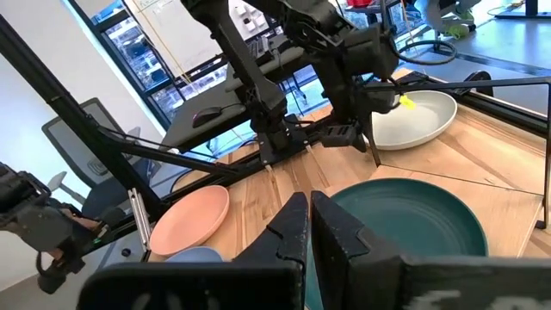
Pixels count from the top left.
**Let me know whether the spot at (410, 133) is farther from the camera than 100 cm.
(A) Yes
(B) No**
(B) No

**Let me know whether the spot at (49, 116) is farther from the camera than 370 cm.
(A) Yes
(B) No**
(B) No

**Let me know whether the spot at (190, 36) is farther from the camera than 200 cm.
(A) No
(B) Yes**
(B) Yes

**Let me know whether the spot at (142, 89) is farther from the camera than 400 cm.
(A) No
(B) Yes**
(A) No

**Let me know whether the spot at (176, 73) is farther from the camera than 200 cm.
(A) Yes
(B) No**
(A) Yes

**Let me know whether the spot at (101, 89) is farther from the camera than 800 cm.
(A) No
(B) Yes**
(A) No

